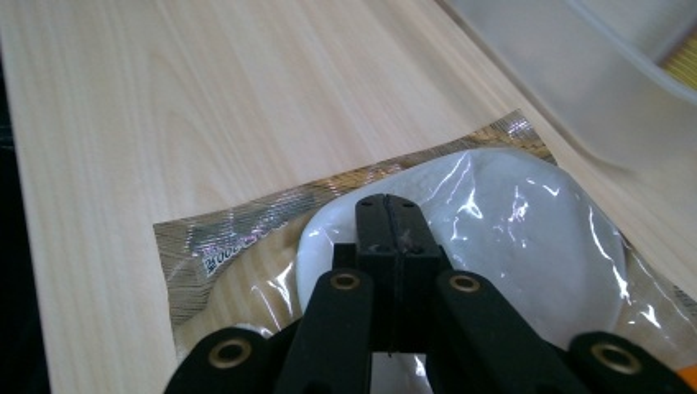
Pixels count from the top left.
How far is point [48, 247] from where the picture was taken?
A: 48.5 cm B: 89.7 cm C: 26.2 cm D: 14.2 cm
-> D: 14.2 cm
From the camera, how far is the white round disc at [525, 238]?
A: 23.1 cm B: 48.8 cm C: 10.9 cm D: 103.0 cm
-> C: 10.9 cm
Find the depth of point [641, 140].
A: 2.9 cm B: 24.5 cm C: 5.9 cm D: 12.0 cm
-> D: 12.0 cm
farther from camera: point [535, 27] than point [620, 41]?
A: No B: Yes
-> B: Yes
